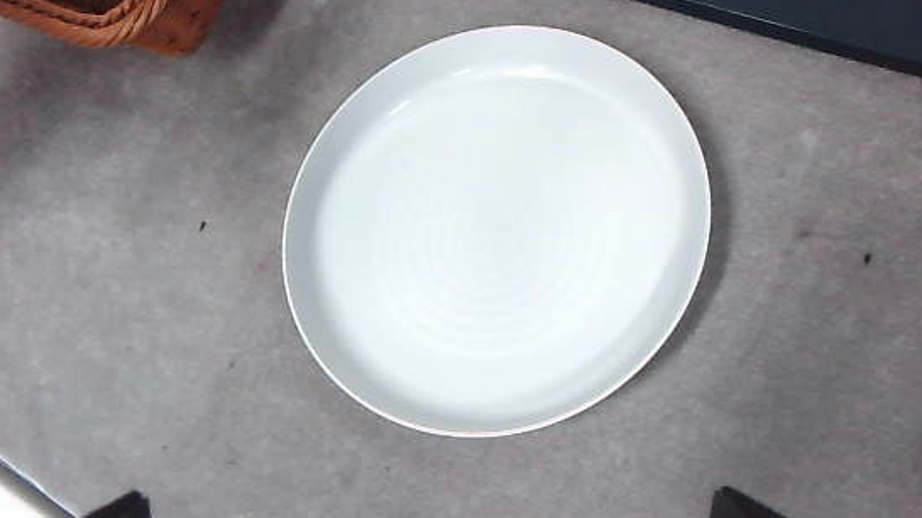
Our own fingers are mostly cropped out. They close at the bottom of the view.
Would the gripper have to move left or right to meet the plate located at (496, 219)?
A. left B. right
B

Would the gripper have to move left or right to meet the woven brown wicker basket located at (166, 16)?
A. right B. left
B

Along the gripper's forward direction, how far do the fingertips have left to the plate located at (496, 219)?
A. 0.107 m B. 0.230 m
B

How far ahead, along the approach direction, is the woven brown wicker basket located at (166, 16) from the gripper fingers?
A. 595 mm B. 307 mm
B

